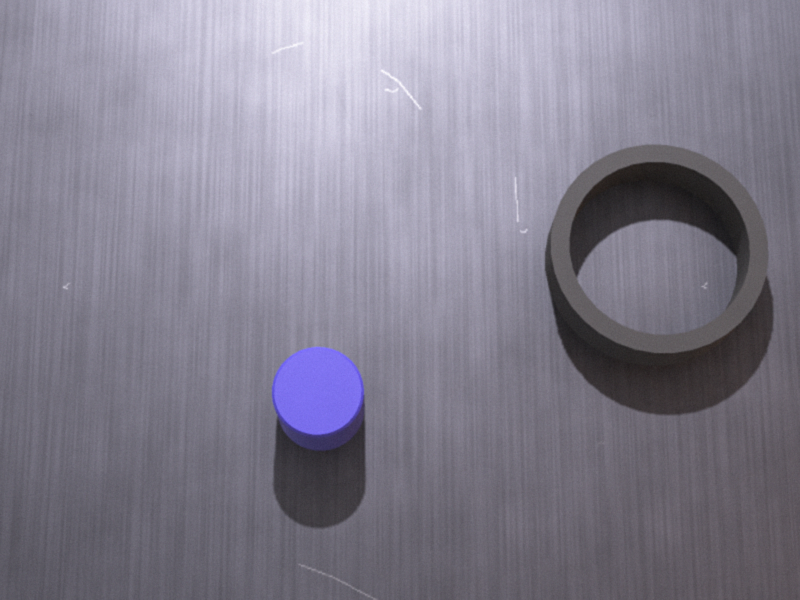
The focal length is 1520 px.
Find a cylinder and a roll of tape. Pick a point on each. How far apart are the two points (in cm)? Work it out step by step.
Cylinder: at (319, 398), depth ≈ 60.9 cm
Roll of tape: at (694, 181), depth ≈ 65.8 cm
Gap in the image plane ≈ 18.4 cm
Depth gap = 65.8 - 60.9 = 4.9 cm
Distance = sqrt(gap in the image plane^2 + depth gap^2) = sqrt(18.4^2 + 4.9^2) = 19.0 cm
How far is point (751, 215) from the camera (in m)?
0.64
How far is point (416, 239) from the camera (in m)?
0.66
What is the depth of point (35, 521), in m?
0.63
